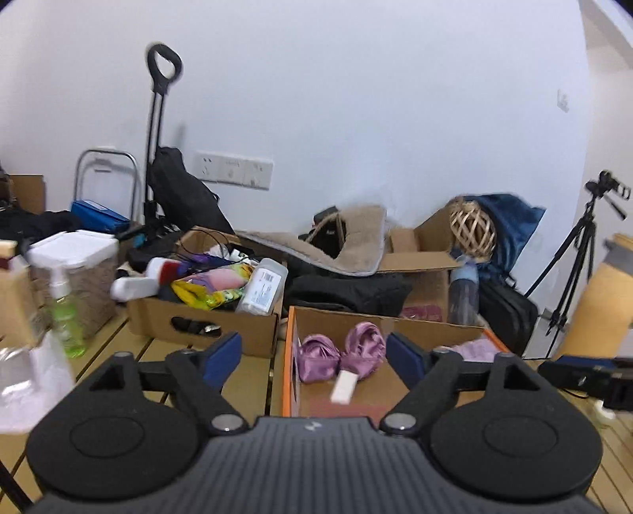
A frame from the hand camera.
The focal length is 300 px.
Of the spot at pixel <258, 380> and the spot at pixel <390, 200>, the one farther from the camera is the spot at pixel <390, 200>.
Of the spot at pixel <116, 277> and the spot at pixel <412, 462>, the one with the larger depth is the spot at pixel <116, 277>.
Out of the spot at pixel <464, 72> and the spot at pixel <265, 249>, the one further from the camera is the spot at pixel <464, 72>.
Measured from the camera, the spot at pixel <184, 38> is 27.6 in away.
